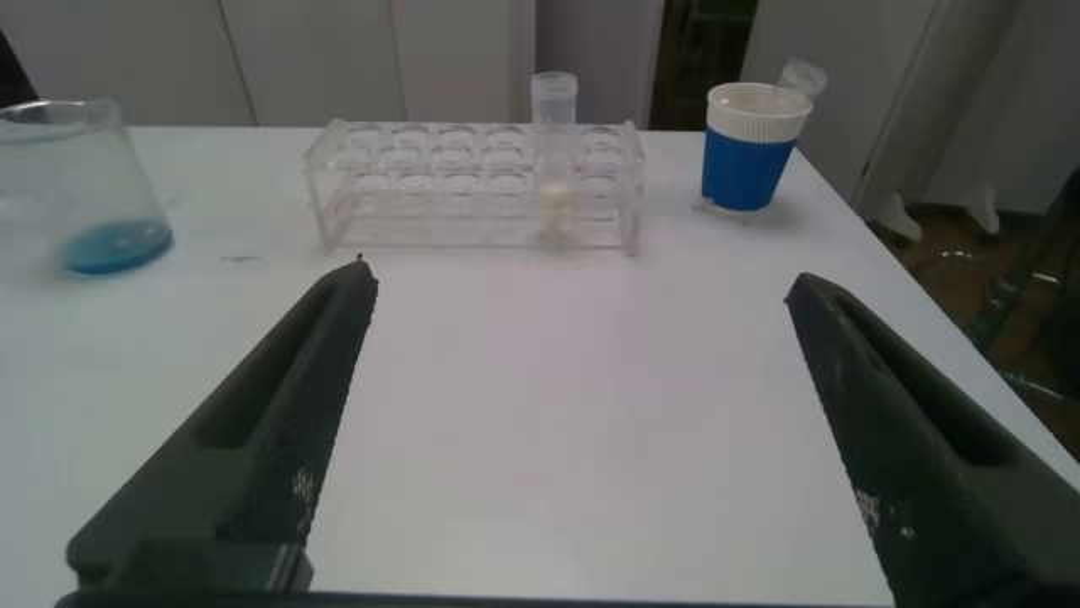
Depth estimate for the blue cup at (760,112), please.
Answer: 17 inches
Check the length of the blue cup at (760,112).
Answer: 4 inches
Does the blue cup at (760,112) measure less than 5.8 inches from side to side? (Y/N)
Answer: Y
